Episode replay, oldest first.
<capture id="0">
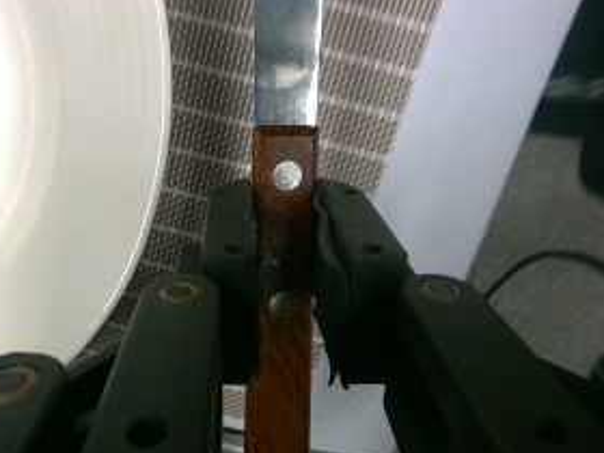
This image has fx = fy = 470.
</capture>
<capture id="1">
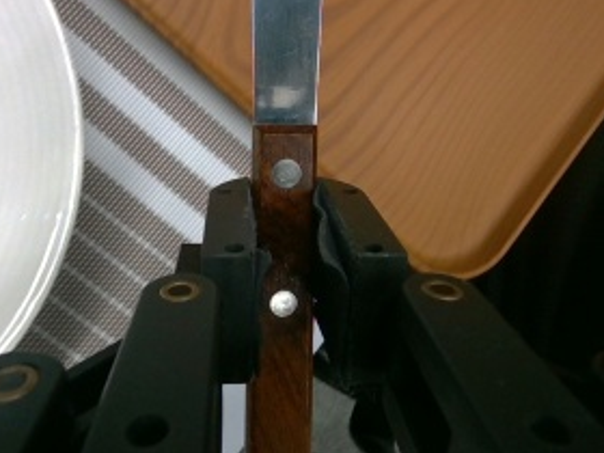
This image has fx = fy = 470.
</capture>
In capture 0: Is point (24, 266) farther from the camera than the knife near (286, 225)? Yes.
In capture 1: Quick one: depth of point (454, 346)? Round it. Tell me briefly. Depth: 6 centimeters.
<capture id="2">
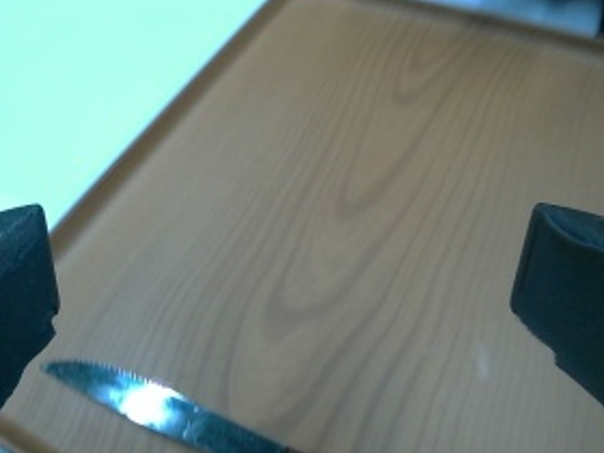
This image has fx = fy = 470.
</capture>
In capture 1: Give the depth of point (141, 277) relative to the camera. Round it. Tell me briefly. 18 centimeters from the camera.
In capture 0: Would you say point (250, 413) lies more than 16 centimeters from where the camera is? No.
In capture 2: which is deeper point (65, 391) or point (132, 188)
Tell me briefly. Point (132, 188).
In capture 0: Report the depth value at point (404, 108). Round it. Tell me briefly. Looks like 15 centimeters.
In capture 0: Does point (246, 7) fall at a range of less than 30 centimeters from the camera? Yes.
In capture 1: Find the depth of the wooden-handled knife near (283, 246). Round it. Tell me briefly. 10 centimeters from the camera.
